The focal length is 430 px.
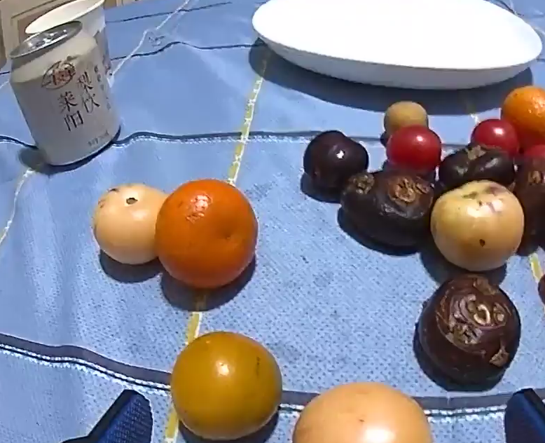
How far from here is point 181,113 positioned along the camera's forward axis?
308mm

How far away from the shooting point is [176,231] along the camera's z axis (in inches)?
6.64

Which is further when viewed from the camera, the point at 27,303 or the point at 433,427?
the point at 27,303

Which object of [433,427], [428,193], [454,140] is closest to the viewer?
[433,427]

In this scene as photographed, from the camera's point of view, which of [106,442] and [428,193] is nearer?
[106,442]

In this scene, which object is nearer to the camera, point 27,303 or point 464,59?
point 27,303

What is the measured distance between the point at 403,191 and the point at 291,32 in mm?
249

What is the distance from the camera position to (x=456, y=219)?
0.537 feet

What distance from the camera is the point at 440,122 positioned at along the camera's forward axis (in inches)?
10.67

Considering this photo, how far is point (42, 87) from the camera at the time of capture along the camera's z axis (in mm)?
237

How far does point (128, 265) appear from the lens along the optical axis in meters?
0.208

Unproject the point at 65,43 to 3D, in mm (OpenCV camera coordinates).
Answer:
(-133, -115, 235)

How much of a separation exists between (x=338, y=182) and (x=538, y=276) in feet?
0.358

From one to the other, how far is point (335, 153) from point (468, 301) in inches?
3.98

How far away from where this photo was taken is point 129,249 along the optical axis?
0.622ft

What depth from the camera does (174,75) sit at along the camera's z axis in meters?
0.361

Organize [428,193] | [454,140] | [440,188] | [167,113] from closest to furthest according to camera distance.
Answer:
[428,193] → [440,188] → [454,140] → [167,113]

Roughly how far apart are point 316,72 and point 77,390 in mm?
260

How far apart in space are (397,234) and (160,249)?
0.102 m

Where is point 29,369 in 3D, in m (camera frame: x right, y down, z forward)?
(-0.116, 0.064, 0.170)

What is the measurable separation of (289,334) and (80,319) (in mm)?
99

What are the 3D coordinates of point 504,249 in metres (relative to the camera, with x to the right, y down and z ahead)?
(0.095, 0.010, 0.160)

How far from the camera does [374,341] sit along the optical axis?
16.3 cm
